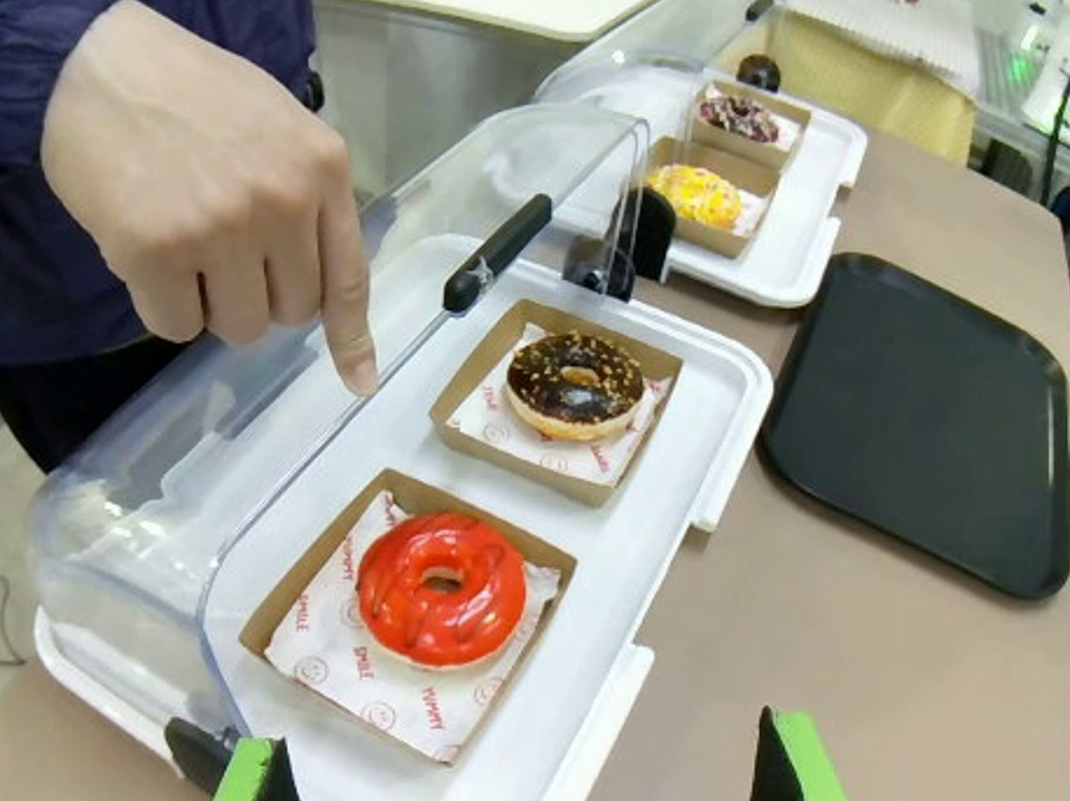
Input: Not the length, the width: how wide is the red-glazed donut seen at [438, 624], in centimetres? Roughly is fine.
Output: 9 cm or so.
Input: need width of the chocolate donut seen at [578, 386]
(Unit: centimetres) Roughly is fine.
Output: Close to 9 cm.
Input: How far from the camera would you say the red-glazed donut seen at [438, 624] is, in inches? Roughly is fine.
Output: Approximately 17 in.
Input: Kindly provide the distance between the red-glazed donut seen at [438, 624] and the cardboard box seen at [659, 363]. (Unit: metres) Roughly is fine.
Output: Close to 0.28 m.
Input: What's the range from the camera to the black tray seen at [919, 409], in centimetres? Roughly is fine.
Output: It's roughly 62 cm from the lens.
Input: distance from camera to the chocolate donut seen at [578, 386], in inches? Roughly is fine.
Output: 22 in.
